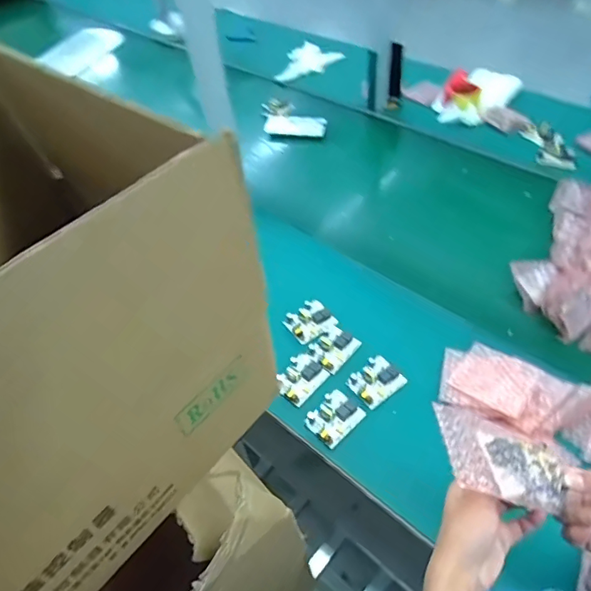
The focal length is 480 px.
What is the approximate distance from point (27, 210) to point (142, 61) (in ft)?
5.44

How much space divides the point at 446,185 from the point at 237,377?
0.83 meters

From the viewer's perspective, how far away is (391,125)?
1.35 m

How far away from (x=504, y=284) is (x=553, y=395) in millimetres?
254

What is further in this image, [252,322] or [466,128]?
[466,128]

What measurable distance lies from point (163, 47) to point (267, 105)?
0.81m

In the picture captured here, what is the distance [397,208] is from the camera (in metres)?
1.12

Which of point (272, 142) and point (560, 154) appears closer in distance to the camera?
point (560, 154)

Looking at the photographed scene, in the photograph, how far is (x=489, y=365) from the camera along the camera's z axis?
2.515 ft

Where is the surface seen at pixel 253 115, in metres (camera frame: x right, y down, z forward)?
(-0.126, -0.544, 1.465)

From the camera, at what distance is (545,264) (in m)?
0.90

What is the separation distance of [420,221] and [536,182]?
0.30 meters

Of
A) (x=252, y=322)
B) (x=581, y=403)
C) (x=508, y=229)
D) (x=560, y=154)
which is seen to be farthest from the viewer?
(x=560, y=154)

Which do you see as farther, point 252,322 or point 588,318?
point 588,318

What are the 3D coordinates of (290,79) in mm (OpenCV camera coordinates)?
(-16, -713, 1603)

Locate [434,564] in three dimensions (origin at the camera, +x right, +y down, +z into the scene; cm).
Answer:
(12.1, 23.4, 42.1)

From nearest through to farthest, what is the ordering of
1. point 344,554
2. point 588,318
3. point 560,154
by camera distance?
1. point 588,318
2. point 560,154
3. point 344,554

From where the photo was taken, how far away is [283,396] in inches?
31.58

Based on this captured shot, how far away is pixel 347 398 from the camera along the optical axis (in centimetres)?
78.4

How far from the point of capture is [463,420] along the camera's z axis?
1.522 ft

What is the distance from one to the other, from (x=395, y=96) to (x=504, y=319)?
81.5 cm

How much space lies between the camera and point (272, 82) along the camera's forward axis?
1575 millimetres

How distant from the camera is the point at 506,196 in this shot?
3.624 feet
